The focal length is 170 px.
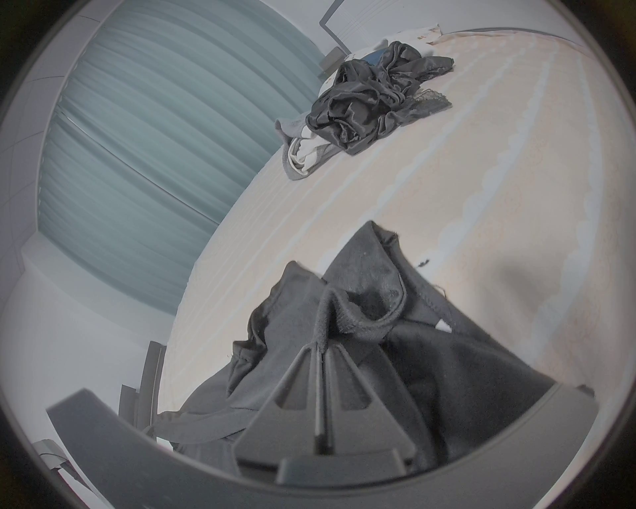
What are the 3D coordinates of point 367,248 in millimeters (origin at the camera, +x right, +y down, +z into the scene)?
(34, -5, 117)

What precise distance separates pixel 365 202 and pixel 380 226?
0.041 meters

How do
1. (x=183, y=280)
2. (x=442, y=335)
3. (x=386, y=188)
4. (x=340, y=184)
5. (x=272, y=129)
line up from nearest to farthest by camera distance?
(x=442, y=335) → (x=386, y=188) → (x=340, y=184) → (x=272, y=129) → (x=183, y=280)

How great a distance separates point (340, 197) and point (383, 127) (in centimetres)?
12.5

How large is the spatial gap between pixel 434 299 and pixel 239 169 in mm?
1523

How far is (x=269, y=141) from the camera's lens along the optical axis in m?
1.176

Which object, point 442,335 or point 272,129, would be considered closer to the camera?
point 442,335

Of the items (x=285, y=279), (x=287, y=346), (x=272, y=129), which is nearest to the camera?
(x=287, y=346)

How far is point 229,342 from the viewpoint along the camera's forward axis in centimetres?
23.0

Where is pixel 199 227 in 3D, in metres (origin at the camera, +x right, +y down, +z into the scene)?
(-1.088, -0.253, 1.371)

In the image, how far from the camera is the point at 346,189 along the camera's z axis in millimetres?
205

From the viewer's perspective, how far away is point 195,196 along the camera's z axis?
122.0 cm

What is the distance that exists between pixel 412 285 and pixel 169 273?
2.205m

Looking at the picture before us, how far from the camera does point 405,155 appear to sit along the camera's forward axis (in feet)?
0.525

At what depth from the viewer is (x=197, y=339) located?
35.4 centimetres

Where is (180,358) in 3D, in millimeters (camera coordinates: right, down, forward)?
(-458, 342, 419)

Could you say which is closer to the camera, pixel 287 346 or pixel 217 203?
pixel 287 346

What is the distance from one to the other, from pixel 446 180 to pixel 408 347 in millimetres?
129

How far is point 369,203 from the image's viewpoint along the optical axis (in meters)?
0.165

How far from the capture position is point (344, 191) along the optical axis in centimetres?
20.6

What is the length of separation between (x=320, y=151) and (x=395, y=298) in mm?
283

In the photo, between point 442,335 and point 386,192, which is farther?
point 386,192

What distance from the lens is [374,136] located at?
21.2cm
